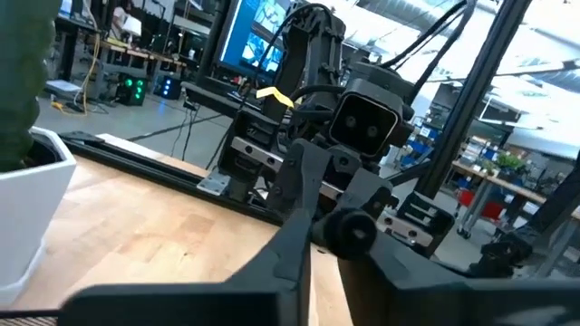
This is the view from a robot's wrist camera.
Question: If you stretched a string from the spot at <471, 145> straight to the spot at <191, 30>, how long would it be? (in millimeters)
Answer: Approximately 5171 mm.

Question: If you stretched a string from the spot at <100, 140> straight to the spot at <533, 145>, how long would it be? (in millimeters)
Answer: Approximately 5980 mm.

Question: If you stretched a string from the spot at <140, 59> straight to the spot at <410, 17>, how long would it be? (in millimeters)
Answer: Approximately 4327 mm.

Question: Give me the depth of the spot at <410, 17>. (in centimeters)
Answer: Approximately 459.0 cm.

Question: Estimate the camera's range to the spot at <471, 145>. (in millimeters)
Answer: Approximately 4910 mm.

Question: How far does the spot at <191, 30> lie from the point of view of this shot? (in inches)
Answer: Approximately 198.7 in.

